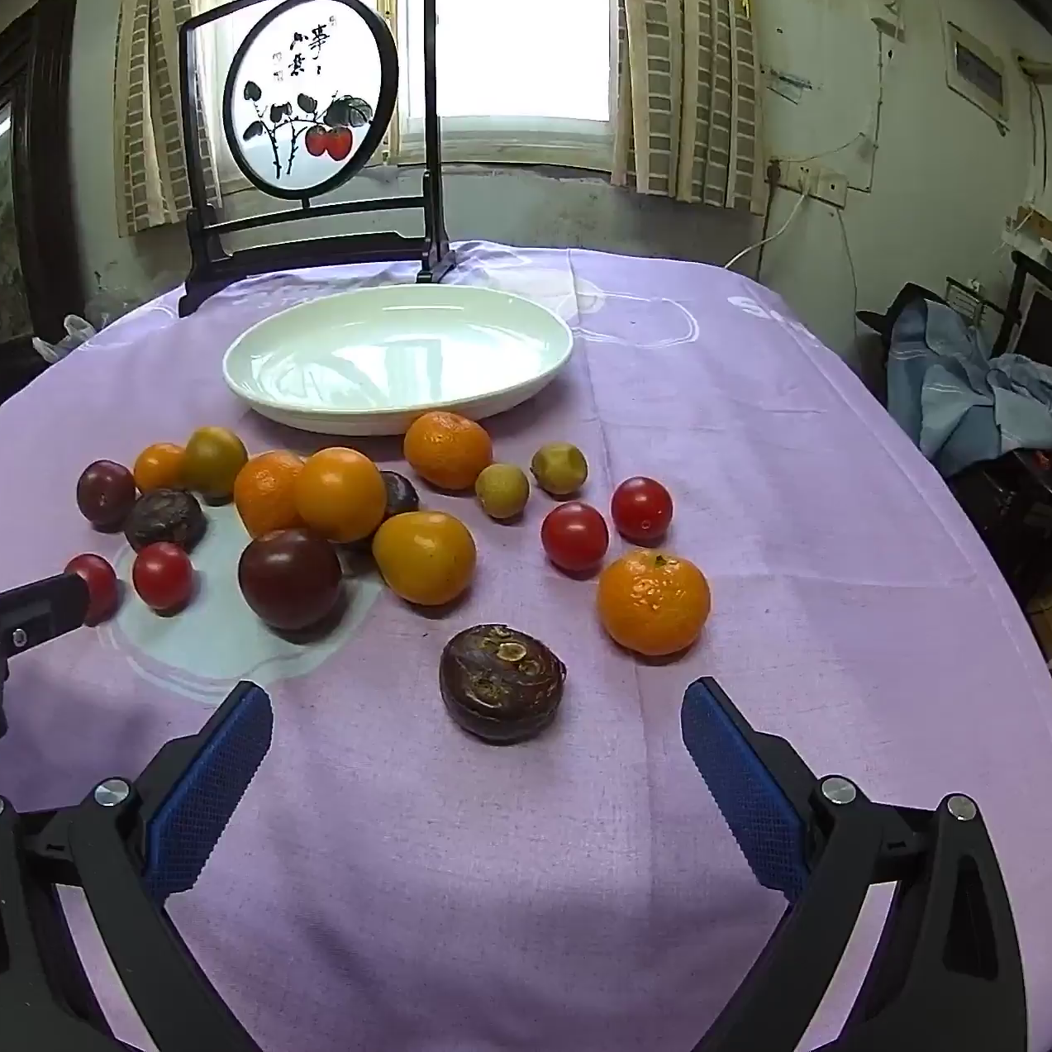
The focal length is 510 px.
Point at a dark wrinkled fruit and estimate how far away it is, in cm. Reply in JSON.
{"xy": [502, 684], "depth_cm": 15.2}
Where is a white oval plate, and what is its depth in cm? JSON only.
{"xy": [354, 364], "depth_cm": 36.7}
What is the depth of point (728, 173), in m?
0.74
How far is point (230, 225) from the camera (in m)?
0.53
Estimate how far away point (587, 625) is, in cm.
19.5
